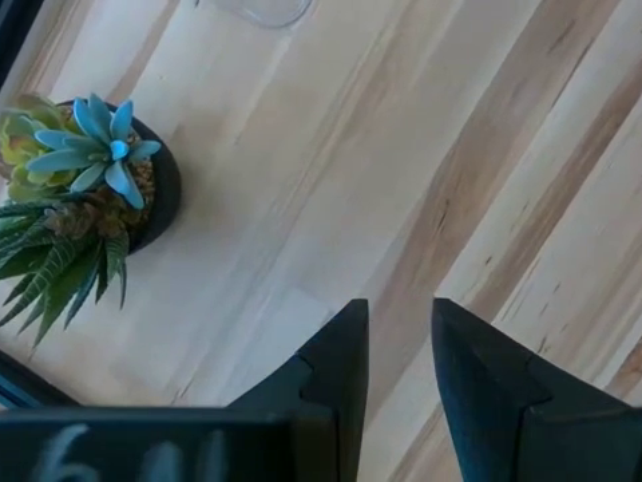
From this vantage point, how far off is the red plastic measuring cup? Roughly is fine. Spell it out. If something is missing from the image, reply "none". none
